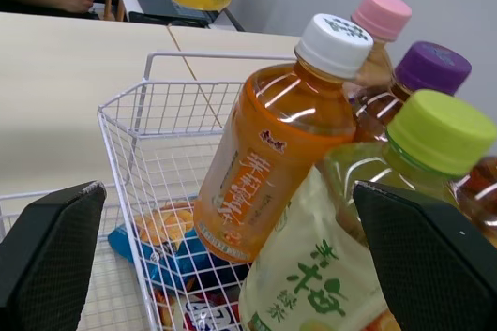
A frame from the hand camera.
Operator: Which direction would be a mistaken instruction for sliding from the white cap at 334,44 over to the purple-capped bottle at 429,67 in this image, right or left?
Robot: left
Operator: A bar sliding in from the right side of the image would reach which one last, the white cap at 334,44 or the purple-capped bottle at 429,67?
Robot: the white cap
